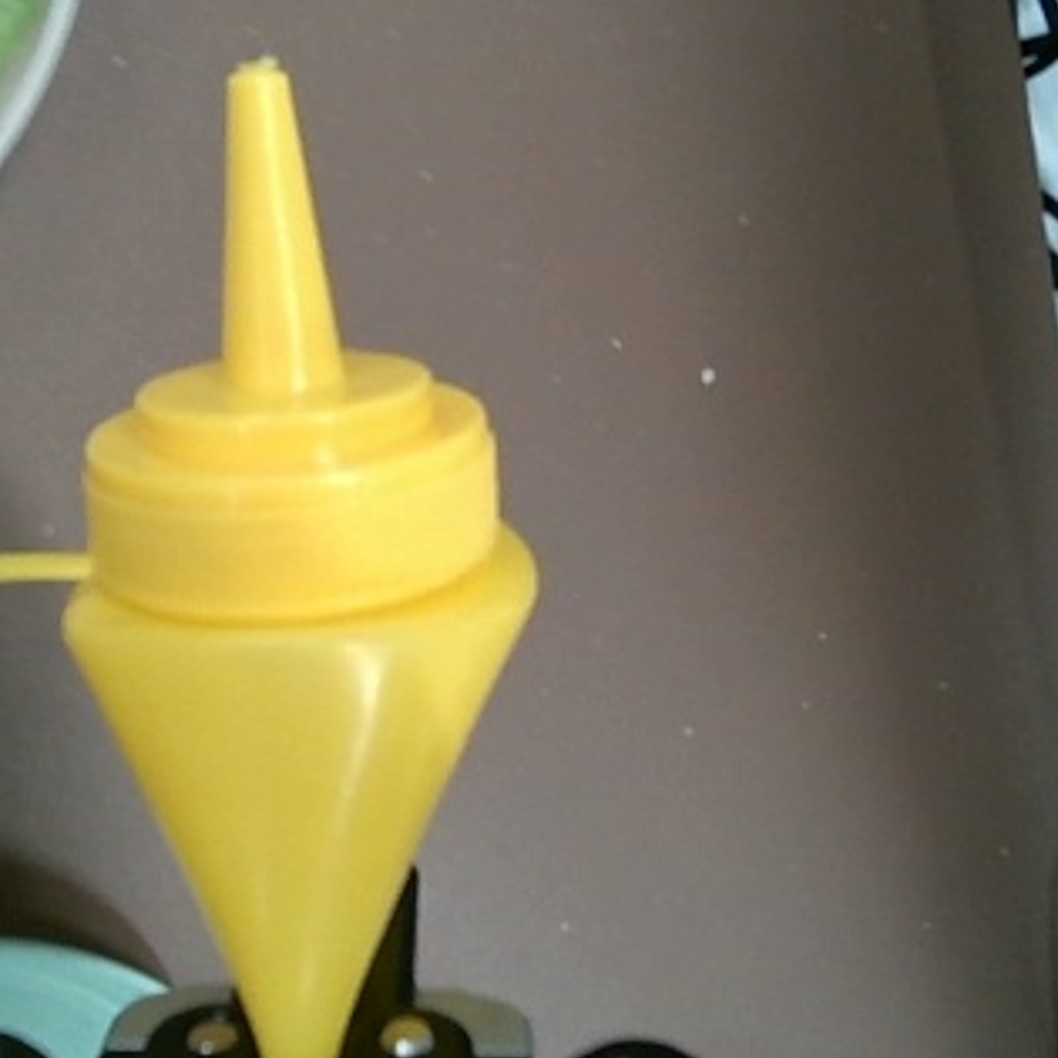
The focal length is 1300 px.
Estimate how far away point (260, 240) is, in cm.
11.9
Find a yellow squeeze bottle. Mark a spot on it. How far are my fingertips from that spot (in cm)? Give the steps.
Where the fingertips would meet: pixel (349, 942), depth ≈ 16.4 cm
Yellow squeeze bottle: pixel (297, 616), depth ≈ 11.5 cm
Ahead = object depth - fingertip depth = 11.5 - 16.4 = -4.9 cm
Right of the fingertips ≈ -0.1 cm
Down from the fingertips ≈ -4.7 cm
Distance = sqrt(ahead^2 + right^2 + down^2) = sqrt((-4.9)^2 + (-0.1)^2 + (-4.7)^2) = 6.8 cm
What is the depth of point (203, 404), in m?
0.119
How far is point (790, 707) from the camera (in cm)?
43.7
